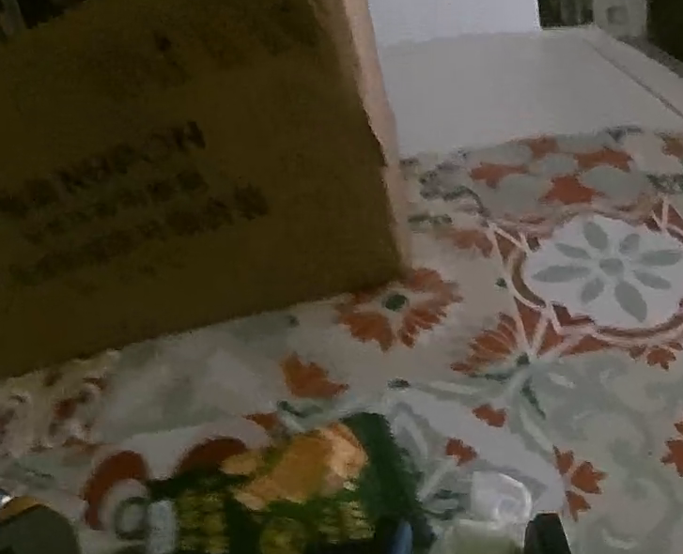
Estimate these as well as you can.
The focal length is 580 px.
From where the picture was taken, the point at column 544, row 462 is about 6 inches away.
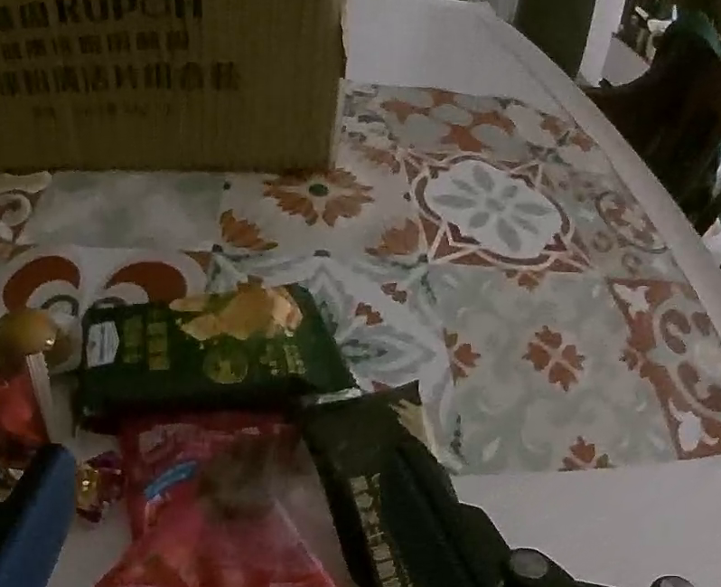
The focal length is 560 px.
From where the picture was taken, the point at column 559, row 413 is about 8 inches away.
